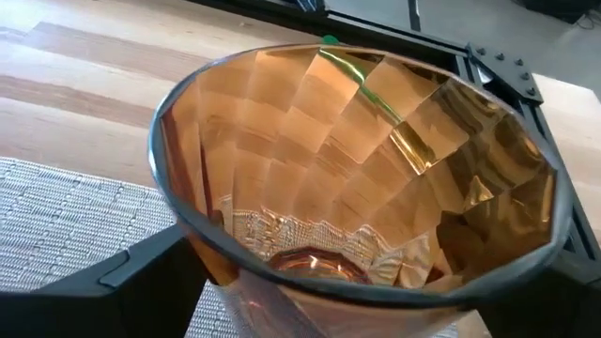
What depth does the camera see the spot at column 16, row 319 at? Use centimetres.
~3.9 cm.
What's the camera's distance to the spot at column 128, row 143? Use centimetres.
~16.8 cm.
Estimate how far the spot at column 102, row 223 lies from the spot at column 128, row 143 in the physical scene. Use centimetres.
~4.7 cm.
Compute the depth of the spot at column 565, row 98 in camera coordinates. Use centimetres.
~28.6 cm.
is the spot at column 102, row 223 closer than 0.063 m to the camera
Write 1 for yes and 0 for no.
0
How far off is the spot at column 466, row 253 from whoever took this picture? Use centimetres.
~9.5 cm.
